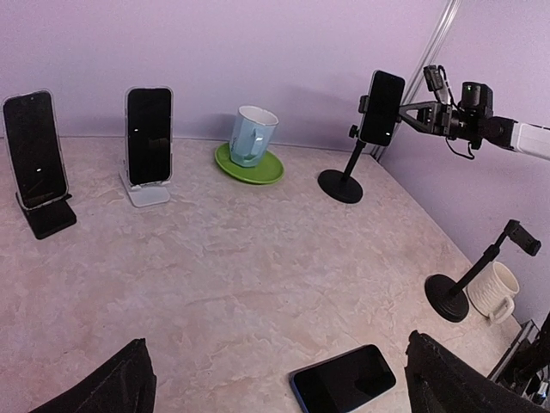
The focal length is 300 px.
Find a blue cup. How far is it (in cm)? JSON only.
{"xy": [254, 126], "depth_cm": 55.1}
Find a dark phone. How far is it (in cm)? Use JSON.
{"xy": [31, 135], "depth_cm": 28.7}
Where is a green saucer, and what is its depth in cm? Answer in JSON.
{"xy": [268, 171], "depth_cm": 64.3}
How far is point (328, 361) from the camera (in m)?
0.343
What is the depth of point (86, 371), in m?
0.239
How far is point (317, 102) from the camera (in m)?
0.770
